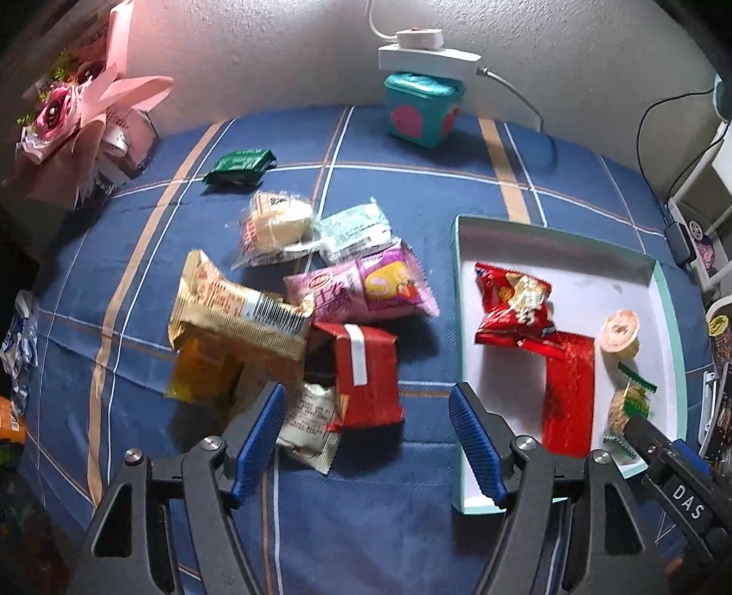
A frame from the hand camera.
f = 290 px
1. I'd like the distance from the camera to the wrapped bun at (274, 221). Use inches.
8.0 inches
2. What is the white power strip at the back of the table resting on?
A teal container with pink patches
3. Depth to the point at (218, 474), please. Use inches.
2.4 inches
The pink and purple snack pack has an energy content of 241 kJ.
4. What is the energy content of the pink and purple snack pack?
241 kJ
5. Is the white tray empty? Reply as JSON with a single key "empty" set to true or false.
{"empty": false}
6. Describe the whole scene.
A table covered with a blue striped cloth holds a pile of wrapped snacks, with a few more in a pale tray on the right. Black gripper fingers with blue pads reach in from the bottom edge. Behind the table are a grey wall, a power strip and, off to the left, a bouquet in pink wrapping.
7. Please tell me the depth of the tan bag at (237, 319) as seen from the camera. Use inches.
6.0 inches
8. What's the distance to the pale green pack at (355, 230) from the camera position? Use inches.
9.1 inches
